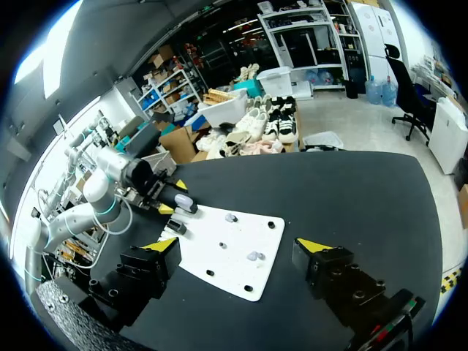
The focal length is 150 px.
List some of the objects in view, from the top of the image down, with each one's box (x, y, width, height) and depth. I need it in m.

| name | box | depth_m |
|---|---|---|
| white plastic bin | [257, 67, 35, 30] | 1.089 |
| black trash can | [344, 80, 14, 19] | 1.678 |
| cardboard box | [162, 81, 16, 13] | 2.968 |
| white plastic bin | [198, 88, 50, 39] | 1.142 |
| cardboard box | [165, 92, 15, 13] | 3.296 |
| white sneaker | [233, 108, 27, 24] | 0.957 |
| white sneaker | [248, 112, 20, 31] | 0.927 |
| black sneaker | [278, 112, 20, 32] | 0.783 |
| cardboard box | [159, 127, 37, 37] | 1.616 |
| white board | [159, 205, 125, 96] | 0.266 |
| small grey plastic part | [225, 213, 13, 9] | 0.306 |

